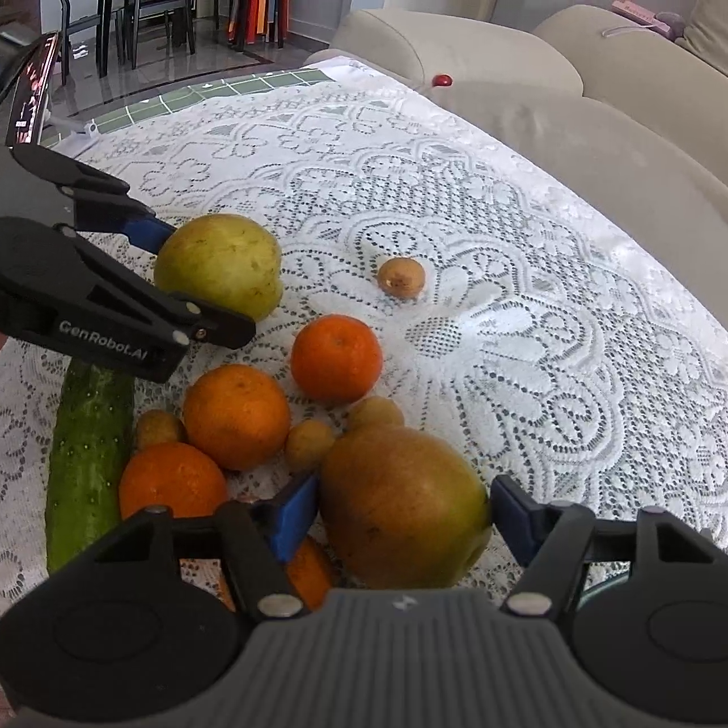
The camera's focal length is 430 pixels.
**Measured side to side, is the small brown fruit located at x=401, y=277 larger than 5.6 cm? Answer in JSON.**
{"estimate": false}

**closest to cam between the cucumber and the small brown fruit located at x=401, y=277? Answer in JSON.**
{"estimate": "cucumber"}

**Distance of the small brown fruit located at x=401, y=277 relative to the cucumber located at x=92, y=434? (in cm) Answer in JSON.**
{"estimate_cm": 18}

